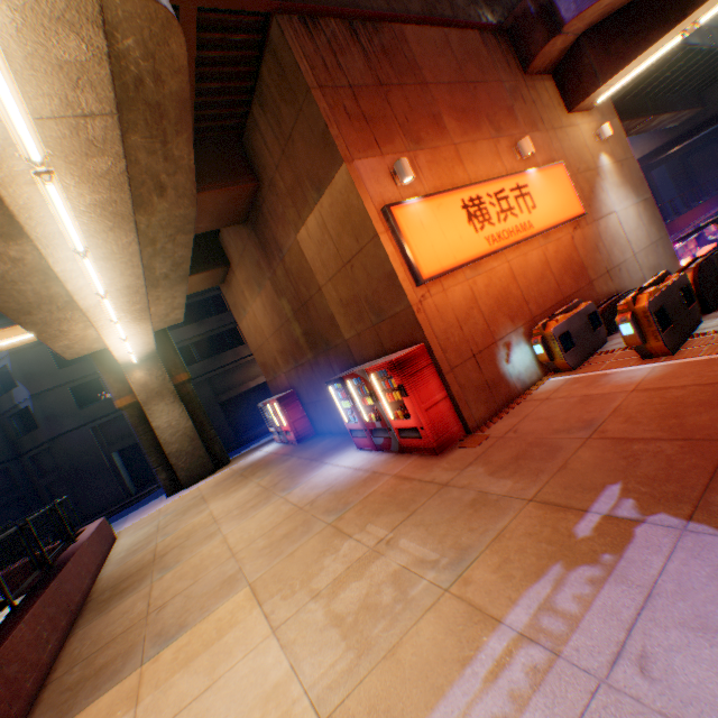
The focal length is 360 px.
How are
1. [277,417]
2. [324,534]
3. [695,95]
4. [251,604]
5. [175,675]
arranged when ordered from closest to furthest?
[175,675] < [251,604] < [324,534] < [277,417] < [695,95]

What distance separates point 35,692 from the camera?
5125 millimetres

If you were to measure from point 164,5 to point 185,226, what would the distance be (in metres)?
4.24

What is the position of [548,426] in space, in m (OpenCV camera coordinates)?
(3.10, 1.11, 5.89)

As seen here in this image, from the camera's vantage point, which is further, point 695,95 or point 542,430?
point 695,95

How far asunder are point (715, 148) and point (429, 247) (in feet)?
229

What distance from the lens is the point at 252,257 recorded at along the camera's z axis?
1243 cm

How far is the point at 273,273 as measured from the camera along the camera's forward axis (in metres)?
11.6

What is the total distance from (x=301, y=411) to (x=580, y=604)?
1247 cm

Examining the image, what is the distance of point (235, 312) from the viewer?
17.0 metres

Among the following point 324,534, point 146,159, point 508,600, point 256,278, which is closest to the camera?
point 508,600

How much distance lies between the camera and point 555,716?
86.7 inches

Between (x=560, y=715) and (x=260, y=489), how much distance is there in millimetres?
9216

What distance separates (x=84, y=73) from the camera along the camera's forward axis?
11.8 ft

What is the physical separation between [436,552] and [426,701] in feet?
5.29

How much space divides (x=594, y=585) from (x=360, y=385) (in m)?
6.29

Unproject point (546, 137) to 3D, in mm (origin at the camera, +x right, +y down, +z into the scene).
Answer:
(5443, -6418, 10398)

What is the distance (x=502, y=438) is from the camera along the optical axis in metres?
6.29

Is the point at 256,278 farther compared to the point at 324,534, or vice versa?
the point at 256,278

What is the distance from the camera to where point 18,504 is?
23281 mm

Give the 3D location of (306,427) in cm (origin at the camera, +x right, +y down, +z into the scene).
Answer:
(-212, 280, 1456)

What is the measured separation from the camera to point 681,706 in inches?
78.2

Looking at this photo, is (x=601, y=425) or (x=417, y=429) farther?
(x=417, y=429)
